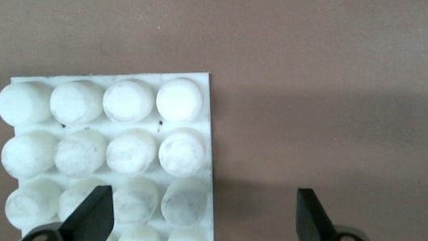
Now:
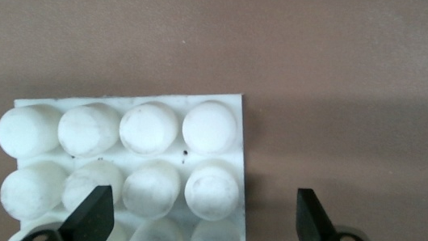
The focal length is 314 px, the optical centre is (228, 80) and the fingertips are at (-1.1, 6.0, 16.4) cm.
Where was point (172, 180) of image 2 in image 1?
[148, 144]
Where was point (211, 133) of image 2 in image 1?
[181, 105]
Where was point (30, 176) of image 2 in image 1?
[26, 142]
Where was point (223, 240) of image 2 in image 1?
[191, 194]
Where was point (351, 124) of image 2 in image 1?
[303, 100]
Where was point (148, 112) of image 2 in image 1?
[127, 86]
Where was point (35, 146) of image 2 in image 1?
[30, 116]
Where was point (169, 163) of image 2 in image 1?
[146, 131]
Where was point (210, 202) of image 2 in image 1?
[180, 162]
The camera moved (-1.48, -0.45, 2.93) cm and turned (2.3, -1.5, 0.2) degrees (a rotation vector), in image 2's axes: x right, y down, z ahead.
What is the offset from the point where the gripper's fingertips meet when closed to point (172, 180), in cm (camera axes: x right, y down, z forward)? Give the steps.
Same point in image 1: (148, 144)
Lens distortion: small
Corrected for the turn = (148, 144) rotated by (-2.3, 1.5, -0.2) degrees = (156, 157)
Parallax in y = 157 - 180 = -23 px
Pixels from centre = 157 - 80 = 77 px
Depth = (focal length * move down - pixels from centre * move ahead) / parallax = (314 * (-0.45) - 77 * 2.93) / (-23) = (-141.3 - 225.61) / (-23) = -366.91 / (-23) = 16.0 cm
Right of the camera = (x - centre x) * depth / focal length = (172 - 228) * 16.0 / 314 = -2.9 cm
Down from the camera = (y - centre y) * depth / focal length = (180 - 80) * 16.0 / 314 = 5.1 cm
From the fingertips = (right, down, depth) - fingertips = (-2.9, 5.1, 16.0) - (-1.1, 6.0, 16.4) = (-1.8, -0.9, -0.4) cm
Would the fingertips close on that exact spot? yes
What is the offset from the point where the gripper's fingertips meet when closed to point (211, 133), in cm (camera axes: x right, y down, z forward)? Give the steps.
Same point in image 1: (181, 105)
Lens distortion: small
Corrected for the turn = (181, 105) rotated by (-2.3, 1.5, -0.2) degrees = (189, 118)
Parallax in x = 189 - 211 = -22 px
Pixels from centre = 189 - 228 = -39 px
Depth = (focal length * move right - pixels from centre * move ahead) / parallax = (314 * (-1.48) - (-39) * 2.93) / (-22) = (-464.72 - (-114.27)) / (-22) = -350.45 / (-22) = 15.9 cm
Right of the camera = (x - centre x) * depth / focal length = (211 - 228) * 15.9 / 314 = -0.9 cm
Down from the camera = (y - centre y) * depth / focal length = (133 - 80) * 15.9 / 314 = 2.7 cm
From the fingertips = (right, down, depth) - fingertips = (-0.9, 2.7, 15.9) - (-1.1, 6.0, 16.4) = (0.2, -3.3, -0.5) cm
Would the fingertips close on that exact spot? no
